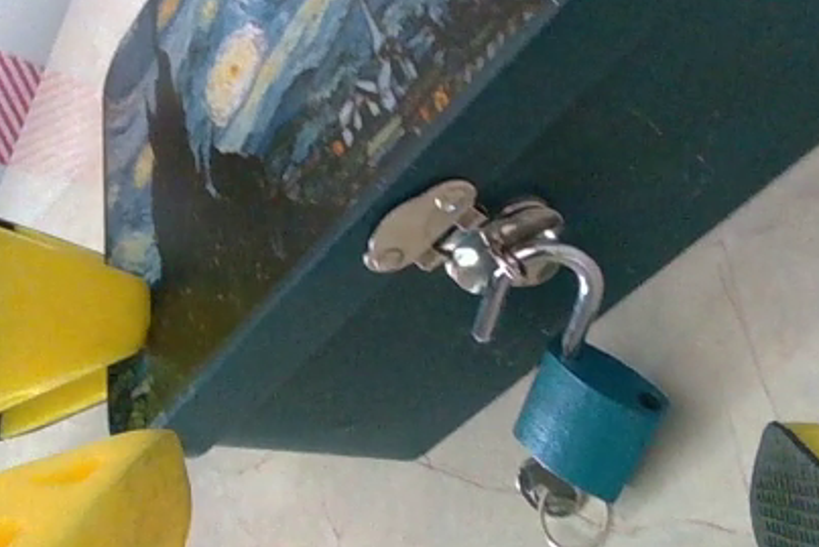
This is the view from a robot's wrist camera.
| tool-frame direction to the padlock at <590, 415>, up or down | Down. |
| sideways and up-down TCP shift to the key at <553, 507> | Right 18 millimeters, down 63 millimeters. |
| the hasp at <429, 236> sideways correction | Left 6 millimeters. |
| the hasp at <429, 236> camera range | 127 millimeters. |
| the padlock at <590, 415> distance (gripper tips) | 56 millimeters. |
